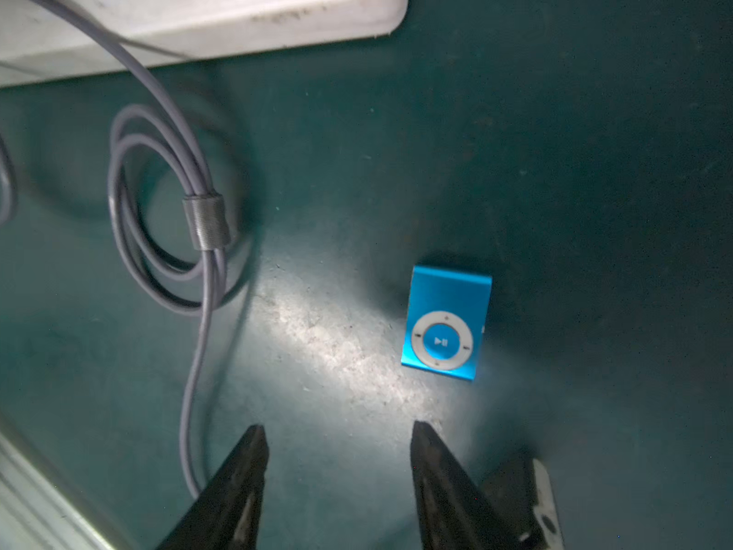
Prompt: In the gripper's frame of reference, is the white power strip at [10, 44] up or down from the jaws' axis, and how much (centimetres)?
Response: The up/down offset of the white power strip at [10, 44] from the tool axis, in the gripper's frame, is 11.2 centimetres up.

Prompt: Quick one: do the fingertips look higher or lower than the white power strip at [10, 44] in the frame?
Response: In the frame, the fingertips appear lower than the white power strip at [10, 44].

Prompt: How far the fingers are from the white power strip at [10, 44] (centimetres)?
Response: About 23.0 centimetres from the white power strip at [10, 44].

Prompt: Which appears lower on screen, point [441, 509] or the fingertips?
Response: Point [441, 509] is lower in the picture.

